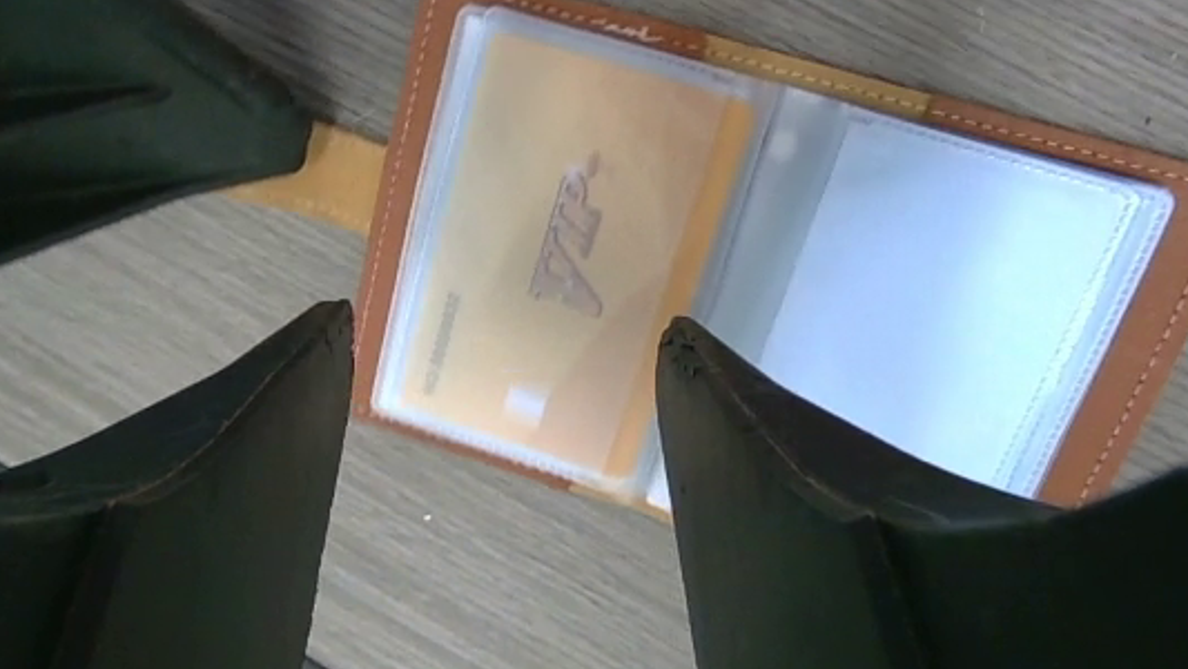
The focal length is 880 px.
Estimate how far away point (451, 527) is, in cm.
21.2
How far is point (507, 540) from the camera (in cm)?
20.9
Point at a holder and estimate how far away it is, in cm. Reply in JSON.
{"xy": [959, 299], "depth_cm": 16.7}
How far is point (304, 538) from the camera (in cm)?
12.0
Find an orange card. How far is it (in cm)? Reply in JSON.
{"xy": [569, 255], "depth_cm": 18.1}
